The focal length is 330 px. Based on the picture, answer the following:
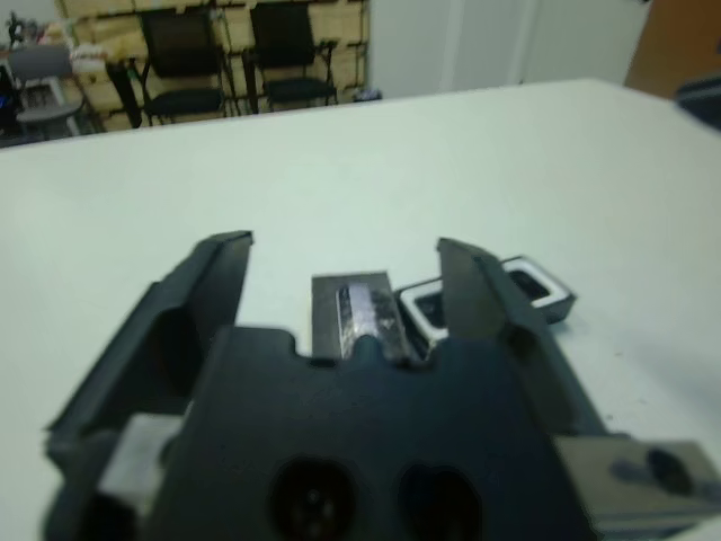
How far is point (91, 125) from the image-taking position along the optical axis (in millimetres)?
2313

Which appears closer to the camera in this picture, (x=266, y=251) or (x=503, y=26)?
(x=266, y=251)

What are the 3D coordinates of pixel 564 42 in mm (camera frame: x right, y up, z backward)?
(1480, 1542, -2179)

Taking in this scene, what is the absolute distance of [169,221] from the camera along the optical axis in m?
0.36

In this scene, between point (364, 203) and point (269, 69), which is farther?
point (269, 69)

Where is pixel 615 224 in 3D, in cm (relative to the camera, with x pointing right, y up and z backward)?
(26.8, 4.7, -32.4)

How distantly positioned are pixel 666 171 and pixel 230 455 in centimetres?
58.0

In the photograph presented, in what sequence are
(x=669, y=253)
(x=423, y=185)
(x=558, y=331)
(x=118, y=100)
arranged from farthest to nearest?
(x=118, y=100)
(x=423, y=185)
(x=669, y=253)
(x=558, y=331)

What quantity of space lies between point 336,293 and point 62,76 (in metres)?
3.16

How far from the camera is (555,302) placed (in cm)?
21.7

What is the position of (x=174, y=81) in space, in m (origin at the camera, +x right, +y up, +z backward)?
(-1.237, 1.392, -2.408)

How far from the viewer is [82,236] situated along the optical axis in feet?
1.13

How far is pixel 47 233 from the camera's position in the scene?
1.148 feet

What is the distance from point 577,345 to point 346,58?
3.09 meters

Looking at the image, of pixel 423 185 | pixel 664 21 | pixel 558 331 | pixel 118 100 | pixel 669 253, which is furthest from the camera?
pixel 118 100

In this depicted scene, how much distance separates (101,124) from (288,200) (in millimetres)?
2816

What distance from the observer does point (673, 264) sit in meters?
0.28

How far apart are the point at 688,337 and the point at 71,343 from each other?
430 millimetres

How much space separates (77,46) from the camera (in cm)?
232.0

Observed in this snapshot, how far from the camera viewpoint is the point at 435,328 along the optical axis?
0.658 feet

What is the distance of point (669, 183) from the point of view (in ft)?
1.27

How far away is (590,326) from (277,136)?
0.49 metres

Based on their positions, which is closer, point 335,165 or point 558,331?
point 558,331
